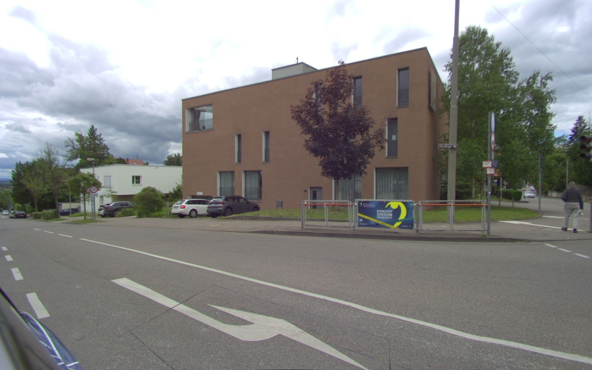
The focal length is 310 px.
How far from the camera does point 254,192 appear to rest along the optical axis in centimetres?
2715

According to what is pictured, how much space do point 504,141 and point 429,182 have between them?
6.53 meters

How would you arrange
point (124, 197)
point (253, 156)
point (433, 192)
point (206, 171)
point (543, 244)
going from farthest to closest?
1. point (124, 197)
2. point (206, 171)
3. point (253, 156)
4. point (433, 192)
5. point (543, 244)

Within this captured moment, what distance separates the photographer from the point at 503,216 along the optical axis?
14.0 m

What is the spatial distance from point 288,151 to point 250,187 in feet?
17.3

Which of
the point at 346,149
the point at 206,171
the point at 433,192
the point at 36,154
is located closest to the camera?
the point at 346,149

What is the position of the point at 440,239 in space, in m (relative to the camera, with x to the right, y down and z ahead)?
(4.44, 1.62, 9.17)

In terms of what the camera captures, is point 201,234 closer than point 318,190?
Yes

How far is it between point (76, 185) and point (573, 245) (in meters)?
32.8

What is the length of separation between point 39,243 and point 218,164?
17.5 meters

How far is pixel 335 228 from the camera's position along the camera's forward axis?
460 inches

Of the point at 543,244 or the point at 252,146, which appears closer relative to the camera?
the point at 543,244

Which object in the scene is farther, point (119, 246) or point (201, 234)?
point (201, 234)

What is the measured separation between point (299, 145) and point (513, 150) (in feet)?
45.3

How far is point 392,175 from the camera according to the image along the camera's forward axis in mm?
20870

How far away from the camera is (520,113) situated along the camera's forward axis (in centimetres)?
1929

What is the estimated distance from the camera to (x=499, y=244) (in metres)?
8.51

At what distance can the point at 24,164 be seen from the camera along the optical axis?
66.4 m

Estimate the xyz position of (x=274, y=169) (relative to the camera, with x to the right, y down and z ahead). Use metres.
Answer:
(-1.39, -1.14, 25.33)

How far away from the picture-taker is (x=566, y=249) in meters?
7.45

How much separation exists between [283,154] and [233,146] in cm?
552

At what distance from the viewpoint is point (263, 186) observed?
25958 mm

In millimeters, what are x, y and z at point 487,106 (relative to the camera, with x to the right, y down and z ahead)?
(11512, -4402, 18093)
